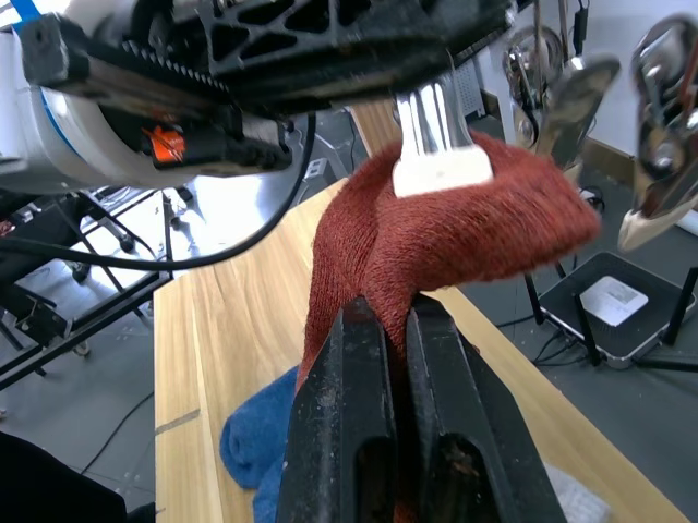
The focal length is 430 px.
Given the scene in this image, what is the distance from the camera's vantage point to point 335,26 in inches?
3.35

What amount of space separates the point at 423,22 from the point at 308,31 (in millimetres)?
25

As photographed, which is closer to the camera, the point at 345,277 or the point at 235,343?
the point at 345,277

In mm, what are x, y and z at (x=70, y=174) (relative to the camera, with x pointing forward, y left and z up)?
(141, 93, 28)

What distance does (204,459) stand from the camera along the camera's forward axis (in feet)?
1.140

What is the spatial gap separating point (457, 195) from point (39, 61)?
0.087 metres

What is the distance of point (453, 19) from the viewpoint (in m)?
0.080

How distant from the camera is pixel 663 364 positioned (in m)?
0.846

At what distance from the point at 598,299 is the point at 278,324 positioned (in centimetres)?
81.7

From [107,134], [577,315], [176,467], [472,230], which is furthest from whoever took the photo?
[577,315]

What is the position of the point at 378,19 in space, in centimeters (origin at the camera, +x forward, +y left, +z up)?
(8.3, -0.6, 4.7)

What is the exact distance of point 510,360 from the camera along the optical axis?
309 millimetres

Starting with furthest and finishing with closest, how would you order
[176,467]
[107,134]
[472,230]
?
[176,467]
[107,134]
[472,230]

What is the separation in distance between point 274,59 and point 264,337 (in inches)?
14.59

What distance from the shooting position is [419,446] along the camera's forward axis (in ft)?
0.211

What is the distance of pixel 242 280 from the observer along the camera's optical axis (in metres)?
0.522

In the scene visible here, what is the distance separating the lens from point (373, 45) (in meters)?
0.085

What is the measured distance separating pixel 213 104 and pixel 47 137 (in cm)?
6.5

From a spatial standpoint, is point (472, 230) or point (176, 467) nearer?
point (472, 230)

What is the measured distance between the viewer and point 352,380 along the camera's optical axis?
65 millimetres

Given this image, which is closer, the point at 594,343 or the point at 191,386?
the point at 191,386

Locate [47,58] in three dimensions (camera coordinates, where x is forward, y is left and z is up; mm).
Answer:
(83, 60, 40)
